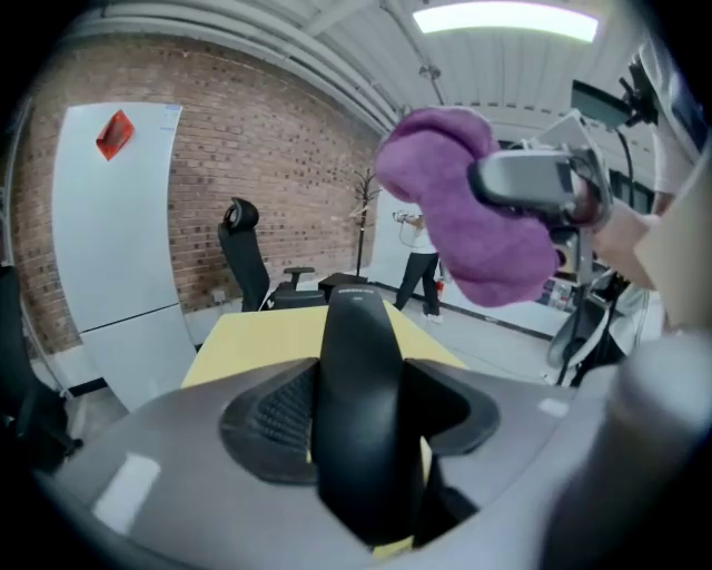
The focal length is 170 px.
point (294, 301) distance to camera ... 75.9 centimeters
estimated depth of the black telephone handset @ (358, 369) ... 9.3 centimeters
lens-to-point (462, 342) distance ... 169.8 centimeters
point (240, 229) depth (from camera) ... 78.2 centimeters
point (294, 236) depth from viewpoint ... 156.1 centimeters
